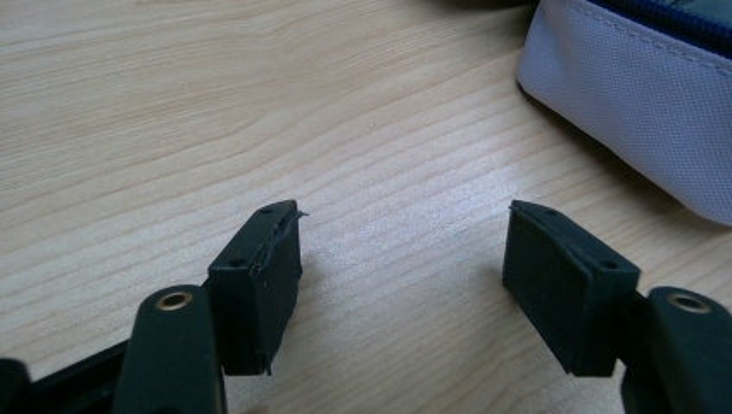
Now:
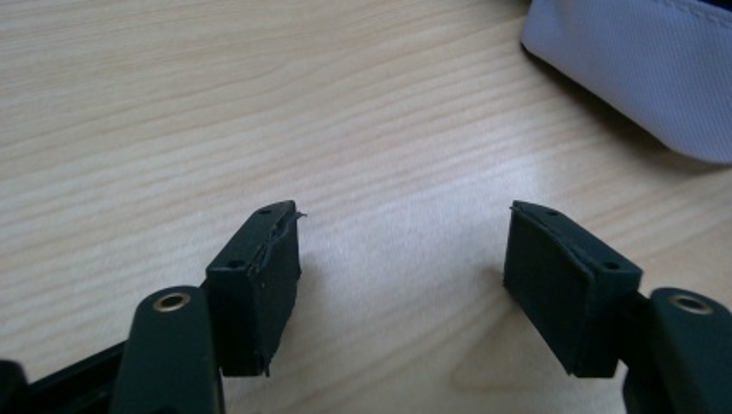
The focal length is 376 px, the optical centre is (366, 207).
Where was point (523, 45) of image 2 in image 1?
[520, 84]
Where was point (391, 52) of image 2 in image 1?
[376, 98]
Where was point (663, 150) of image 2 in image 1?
[678, 208]
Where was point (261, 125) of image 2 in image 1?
[235, 193]
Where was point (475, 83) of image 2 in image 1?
[471, 132]
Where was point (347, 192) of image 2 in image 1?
[335, 273]
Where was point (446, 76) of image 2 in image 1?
[438, 125]
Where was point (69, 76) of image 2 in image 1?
[15, 141]
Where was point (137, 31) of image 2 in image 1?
[93, 83]
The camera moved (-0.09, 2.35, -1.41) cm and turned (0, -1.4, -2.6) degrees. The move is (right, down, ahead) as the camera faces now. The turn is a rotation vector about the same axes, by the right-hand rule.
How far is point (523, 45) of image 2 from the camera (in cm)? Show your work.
Match in image 1: (520, 84)
Lens distortion: small
Corrected for the turn = (520, 84) rotated by (0, 1.4, 2.6) degrees = (536, 90)
Shift in y = 90 − 45 = 45 px
Pixels from centre = 90 − 207 = -117 px
Depth = (focal length × move down − pixels from centre × move ahead) / shift = (376 × 2.35 − (-117) × (-1.41)) / 45 = (883.6 − 164.97) / 45 = 718.63 / 45 = 16.0 cm
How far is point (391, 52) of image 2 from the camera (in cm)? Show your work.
Match in image 1: (376, 98)
Lens distortion: small
Corrected for the turn = (376, 98) rotated by (0, 1.4, 2.6) degrees = (390, 99)
Shift in y = 99 − 52 = 47 px
Pixels from centre = 99 − 207 = -108 px
Depth = (focal length × move down − pixels from centre × move ahead) / shift = (376 × 2.35 − (-108) × (-1.41)) / 47 = (883.6 − 152.28) / 47 = 731.32 / 47 = 15.6 cm
